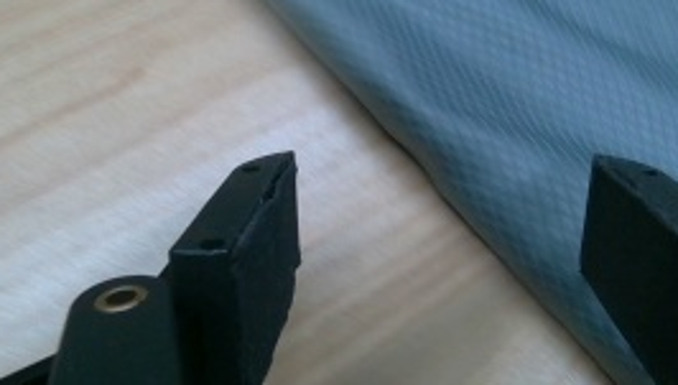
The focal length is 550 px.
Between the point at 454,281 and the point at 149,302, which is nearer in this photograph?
the point at 149,302

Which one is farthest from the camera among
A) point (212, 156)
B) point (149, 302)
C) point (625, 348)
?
point (212, 156)

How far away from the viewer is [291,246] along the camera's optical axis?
102mm

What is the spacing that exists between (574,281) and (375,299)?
41mm

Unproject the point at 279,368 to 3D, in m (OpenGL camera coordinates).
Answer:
(-0.011, -0.034, -0.110)

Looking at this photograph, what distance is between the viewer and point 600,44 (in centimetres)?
14.3

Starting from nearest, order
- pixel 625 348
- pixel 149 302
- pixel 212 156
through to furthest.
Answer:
pixel 149 302 → pixel 625 348 → pixel 212 156

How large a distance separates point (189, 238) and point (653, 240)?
0.062 meters

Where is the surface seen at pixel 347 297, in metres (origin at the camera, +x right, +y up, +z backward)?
(0.002, -0.022, -0.116)

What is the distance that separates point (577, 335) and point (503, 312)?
0.053ft

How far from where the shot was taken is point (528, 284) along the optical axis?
118 mm

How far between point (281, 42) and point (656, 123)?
9.8cm

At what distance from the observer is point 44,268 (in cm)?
11.5

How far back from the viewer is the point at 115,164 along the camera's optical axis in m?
0.124

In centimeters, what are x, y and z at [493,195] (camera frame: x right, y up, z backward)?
(3.5, -0.1, -12.2)

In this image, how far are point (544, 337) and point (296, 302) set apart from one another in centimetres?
5.3

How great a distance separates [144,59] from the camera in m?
0.134

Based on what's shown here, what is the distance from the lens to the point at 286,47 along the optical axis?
0.453 ft

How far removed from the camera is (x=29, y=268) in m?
0.115

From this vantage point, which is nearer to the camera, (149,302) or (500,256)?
(149,302)

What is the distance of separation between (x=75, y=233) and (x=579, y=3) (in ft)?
0.460

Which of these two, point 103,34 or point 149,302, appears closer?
point 149,302

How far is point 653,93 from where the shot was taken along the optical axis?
138 millimetres
